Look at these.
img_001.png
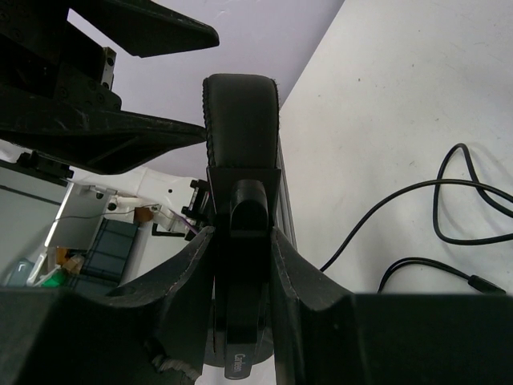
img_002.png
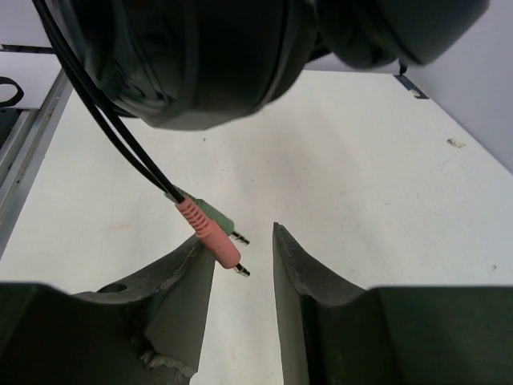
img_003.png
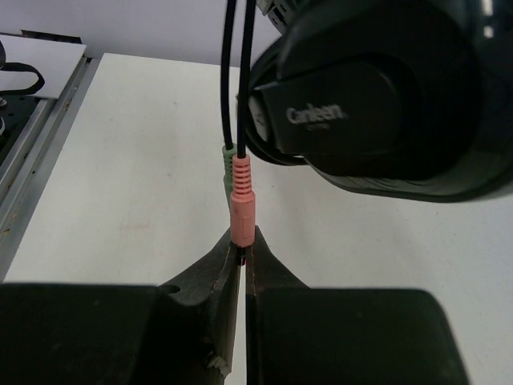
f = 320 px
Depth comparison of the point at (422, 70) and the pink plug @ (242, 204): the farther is the pink plug @ (242, 204).
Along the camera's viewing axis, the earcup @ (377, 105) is 3.0in out.
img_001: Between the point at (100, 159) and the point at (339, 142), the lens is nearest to the point at (100, 159).
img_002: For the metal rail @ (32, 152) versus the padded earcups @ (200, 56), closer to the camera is the padded earcups.
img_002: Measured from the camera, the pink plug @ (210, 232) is 4.8in away.
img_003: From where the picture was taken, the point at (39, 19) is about 21.9in away.
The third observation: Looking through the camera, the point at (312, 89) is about 3.5in away.
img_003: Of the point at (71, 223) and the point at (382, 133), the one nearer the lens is the point at (382, 133).
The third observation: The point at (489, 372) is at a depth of 11.5in.
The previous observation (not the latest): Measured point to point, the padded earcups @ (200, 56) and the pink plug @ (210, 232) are 3.1in apart.
